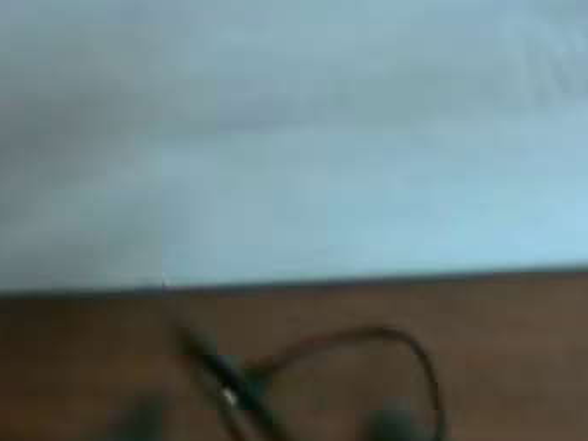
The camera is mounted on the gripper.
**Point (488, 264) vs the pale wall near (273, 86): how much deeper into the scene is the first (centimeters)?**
9.3

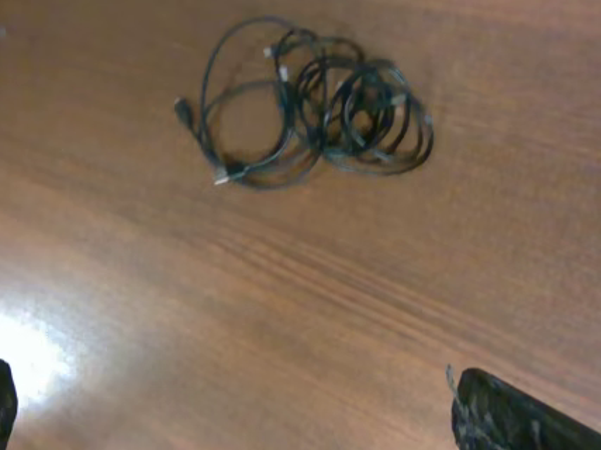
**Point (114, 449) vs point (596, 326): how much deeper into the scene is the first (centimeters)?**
5.8

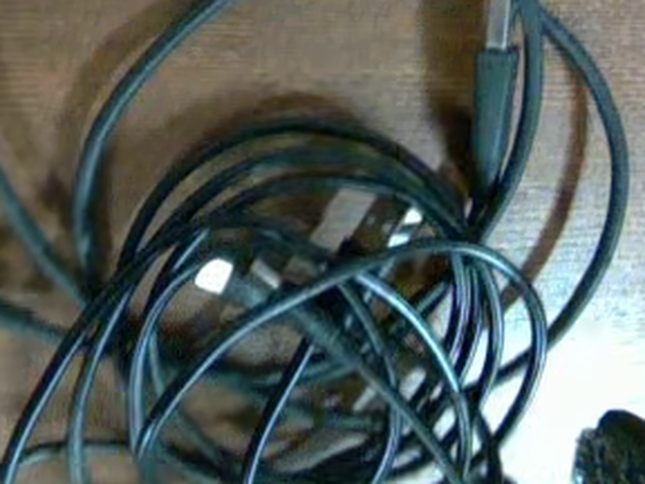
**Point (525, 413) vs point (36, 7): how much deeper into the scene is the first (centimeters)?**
5.4

